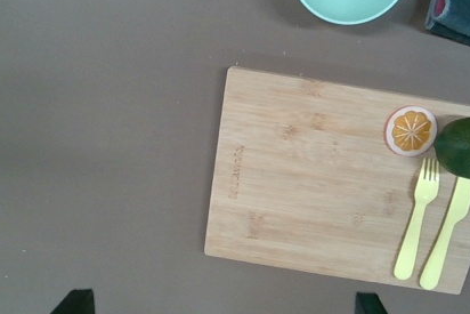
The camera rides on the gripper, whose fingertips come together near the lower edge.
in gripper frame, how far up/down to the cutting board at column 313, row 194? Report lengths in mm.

The up/down move of the end effector in its own frame that lines it up with the cutting board at column 313, row 194 is 45 mm down.

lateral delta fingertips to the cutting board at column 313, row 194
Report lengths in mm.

80 mm to the right to line up with the cutting board at column 313, row 194.

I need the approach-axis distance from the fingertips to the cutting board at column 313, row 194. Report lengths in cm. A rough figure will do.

Roughly 36 cm.

